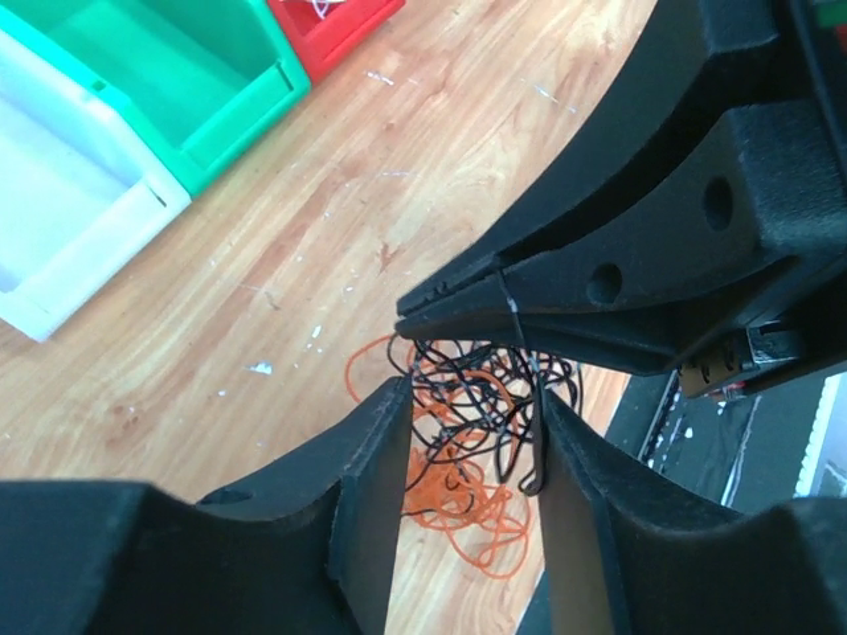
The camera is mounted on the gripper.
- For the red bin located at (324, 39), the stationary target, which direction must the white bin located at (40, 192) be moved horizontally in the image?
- right
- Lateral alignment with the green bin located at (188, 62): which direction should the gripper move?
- left
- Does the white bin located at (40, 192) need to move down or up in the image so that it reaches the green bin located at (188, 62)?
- up
